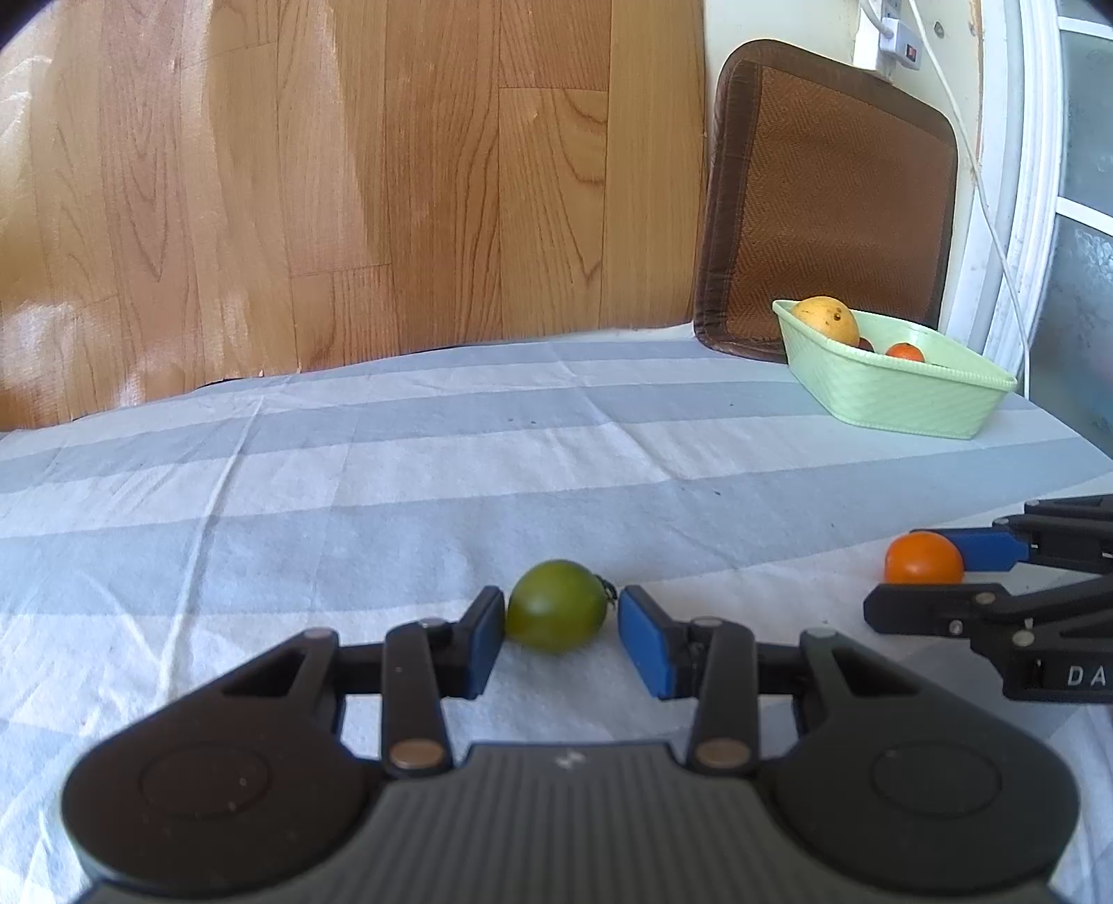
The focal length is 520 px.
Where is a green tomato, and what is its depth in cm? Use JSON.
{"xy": [558, 608], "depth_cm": 14.8}
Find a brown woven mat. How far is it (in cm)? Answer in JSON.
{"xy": [827, 202], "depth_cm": 42.1}
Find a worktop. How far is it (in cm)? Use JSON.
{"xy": [417, 453], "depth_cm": 26.1}
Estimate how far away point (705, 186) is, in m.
0.405
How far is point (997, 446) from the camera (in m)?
0.299
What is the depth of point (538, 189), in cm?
38.1
